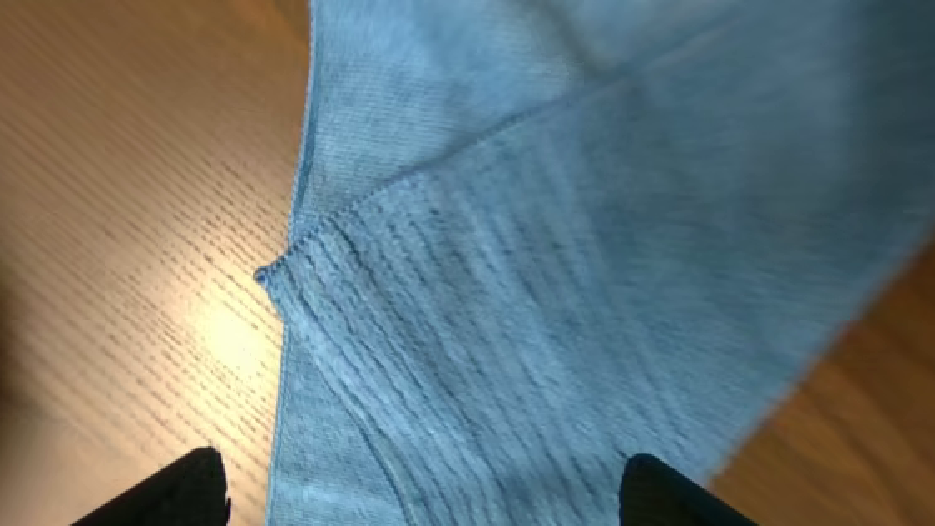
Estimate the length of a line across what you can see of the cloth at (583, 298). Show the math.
True span ≈ 20.3 cm
Edge pixels: (272, 298), (869, 298)
Span in the image = 869 − 272 = 597 px
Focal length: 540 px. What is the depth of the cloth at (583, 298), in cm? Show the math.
Distance = focal length × true span ÷ span in the image = 540 × 20.3 ÷ 597 = 18.4 cm
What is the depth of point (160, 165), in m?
0.20
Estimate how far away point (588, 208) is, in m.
0.18
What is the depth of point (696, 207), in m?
0.17
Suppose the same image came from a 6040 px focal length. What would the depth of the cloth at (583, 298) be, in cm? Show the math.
Distance = focal length × true span ÷ span in the image = 6040 × 20.3 ÷ 597 = 205.4 cm
